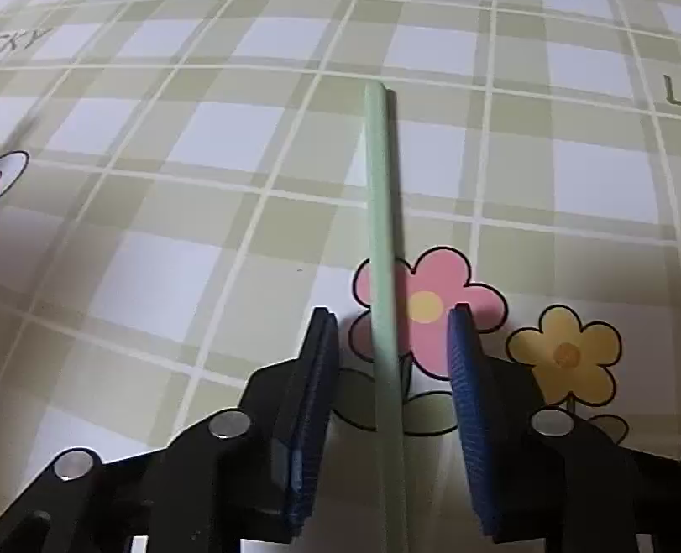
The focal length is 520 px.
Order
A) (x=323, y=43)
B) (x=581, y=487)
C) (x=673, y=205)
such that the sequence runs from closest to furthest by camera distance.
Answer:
1. (x=581, y=487)
2. (x=673, y=205)
3. (x=323, y=43)

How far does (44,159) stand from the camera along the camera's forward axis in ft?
0.60

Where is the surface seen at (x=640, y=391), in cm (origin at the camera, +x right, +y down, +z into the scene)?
(7.5, 3.2, 11.5)

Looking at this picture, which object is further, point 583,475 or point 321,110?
point 321,110

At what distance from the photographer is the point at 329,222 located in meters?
0.15

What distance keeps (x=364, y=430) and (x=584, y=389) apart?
5.5cm

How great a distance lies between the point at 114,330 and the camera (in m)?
0.14

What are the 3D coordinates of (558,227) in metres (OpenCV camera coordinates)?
(0.064, -0.013, 0.143)

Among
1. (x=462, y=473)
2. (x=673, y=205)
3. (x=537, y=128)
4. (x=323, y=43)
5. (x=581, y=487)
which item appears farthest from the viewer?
(x=323, y=43)

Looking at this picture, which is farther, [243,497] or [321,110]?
[321,110]

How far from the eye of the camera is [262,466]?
76 millimetres

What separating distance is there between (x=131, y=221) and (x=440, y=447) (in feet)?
0.39

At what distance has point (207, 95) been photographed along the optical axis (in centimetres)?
19.1

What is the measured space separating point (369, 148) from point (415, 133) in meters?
0.02

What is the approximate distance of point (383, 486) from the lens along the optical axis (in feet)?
0.37

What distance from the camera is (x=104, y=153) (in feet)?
0.59

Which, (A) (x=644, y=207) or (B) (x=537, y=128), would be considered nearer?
(A) (x=644, y=207)

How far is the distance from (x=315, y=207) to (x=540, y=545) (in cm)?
11.3

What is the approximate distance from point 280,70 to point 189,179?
0.06m

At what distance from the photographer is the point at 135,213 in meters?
0.16

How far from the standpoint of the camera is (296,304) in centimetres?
14.0

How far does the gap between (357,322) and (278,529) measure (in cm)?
7.2

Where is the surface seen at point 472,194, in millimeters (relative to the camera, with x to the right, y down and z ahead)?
(40, -25, 153)
